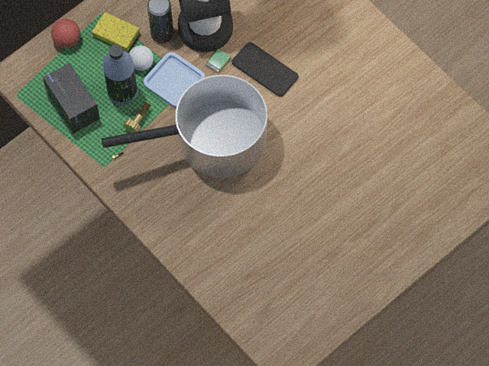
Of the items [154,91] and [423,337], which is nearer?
[154,91]

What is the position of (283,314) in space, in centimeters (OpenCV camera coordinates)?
(8.2, 28.1, 403.5)

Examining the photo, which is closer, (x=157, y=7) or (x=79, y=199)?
(x=157, y=7)

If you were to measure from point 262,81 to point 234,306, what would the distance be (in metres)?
0.543

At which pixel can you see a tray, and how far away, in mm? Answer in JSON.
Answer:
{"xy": [172, 78], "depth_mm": 4280}

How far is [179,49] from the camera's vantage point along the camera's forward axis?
4.315m

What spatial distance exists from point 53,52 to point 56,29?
2.69 inches

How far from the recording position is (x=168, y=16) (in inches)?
166.36

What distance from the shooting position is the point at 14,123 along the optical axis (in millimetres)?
5152

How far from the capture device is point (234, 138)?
421.2cm

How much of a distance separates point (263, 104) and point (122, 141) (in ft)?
1.053

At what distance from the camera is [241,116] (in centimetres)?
423.5

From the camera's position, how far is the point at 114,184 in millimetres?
4172

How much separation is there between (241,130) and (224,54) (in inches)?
7.63

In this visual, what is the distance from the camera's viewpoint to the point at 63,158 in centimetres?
420.5

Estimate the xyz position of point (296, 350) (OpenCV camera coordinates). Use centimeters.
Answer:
(10.9, 35.5, 400.0)

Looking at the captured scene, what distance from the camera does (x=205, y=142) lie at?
4.208 metres

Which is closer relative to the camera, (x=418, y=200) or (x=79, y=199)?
(x=418, y=200)

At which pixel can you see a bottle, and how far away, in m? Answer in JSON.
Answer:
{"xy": [120, 75], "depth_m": 4.135}
